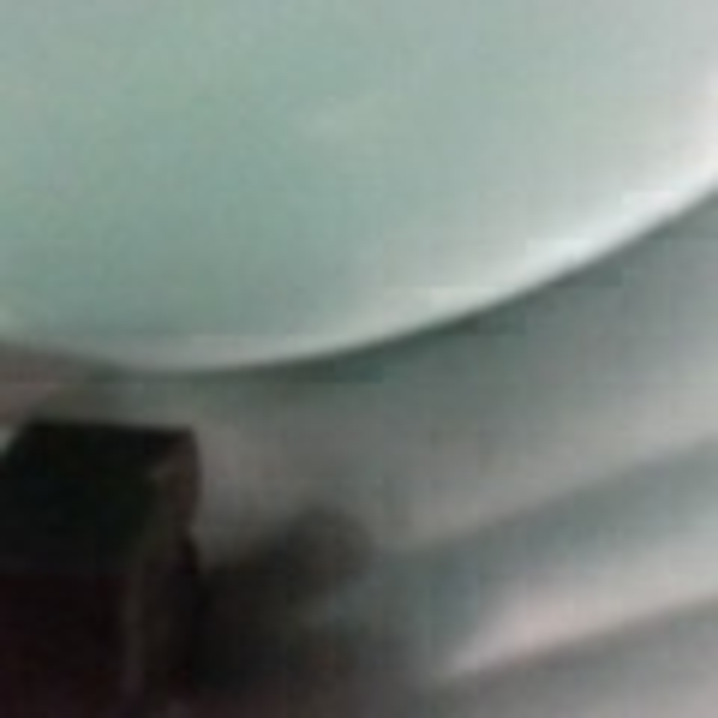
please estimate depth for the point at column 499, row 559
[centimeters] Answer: about 11.9 cm
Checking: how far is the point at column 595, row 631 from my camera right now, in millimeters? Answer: about 116 mm
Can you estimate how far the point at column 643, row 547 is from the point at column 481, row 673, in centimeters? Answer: about 2.6 cm
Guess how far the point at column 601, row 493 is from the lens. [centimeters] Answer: about 11.7 cm
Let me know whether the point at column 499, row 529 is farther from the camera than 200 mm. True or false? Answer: false
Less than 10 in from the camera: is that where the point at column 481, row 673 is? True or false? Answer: true
